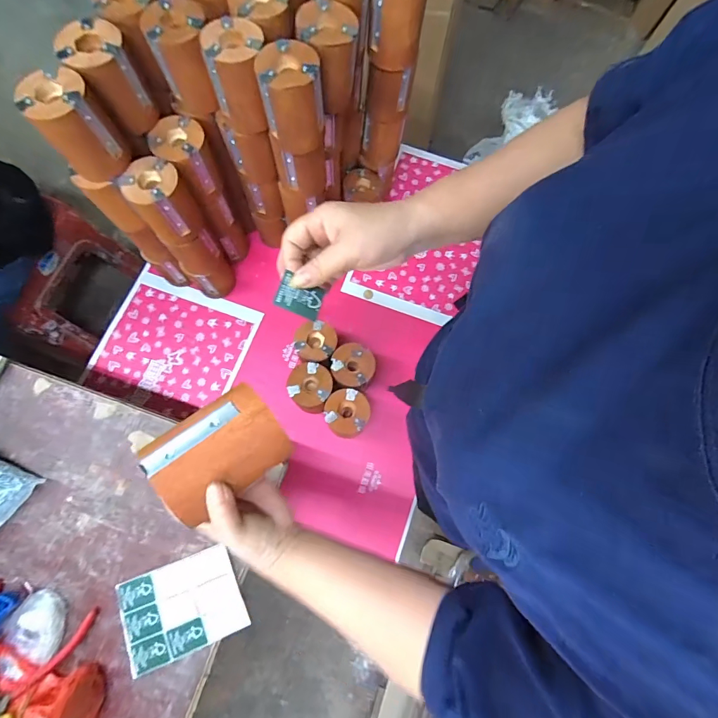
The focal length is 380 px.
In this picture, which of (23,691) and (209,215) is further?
(209,215)

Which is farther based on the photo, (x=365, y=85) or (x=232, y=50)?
(x=365, y=85)

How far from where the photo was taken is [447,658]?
0.838 feet

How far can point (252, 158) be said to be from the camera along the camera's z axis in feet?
1.987

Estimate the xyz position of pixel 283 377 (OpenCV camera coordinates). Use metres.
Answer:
(-0.156, 0.037, 0.794)

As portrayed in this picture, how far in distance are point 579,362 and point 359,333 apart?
656 mm

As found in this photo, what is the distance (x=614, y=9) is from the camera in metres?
1.681

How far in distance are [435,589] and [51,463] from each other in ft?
1.660

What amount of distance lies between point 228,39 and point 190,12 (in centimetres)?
6.5

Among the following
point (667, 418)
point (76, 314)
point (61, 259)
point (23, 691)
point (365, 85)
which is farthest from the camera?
point (76, 314)

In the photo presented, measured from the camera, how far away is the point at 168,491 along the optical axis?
0.927 feet

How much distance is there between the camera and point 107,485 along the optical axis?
0.494m

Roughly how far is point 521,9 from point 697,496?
2.285 metres

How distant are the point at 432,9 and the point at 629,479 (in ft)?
3.672

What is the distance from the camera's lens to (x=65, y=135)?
461 mm

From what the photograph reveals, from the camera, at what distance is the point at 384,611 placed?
0.294 m

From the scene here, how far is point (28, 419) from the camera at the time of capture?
0.513 metres

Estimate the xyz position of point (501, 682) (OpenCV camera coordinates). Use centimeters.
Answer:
(8.1, 18.4, 21.8)

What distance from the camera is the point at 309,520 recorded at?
68.7cm

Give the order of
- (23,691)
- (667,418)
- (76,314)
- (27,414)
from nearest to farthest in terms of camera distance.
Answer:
(667,418), (23,691), (27,414), (76,314)

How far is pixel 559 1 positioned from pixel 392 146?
1.691 meters

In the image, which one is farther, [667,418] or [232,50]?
[232,50]

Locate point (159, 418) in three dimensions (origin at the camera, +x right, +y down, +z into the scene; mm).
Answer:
(-273, 81, 524)
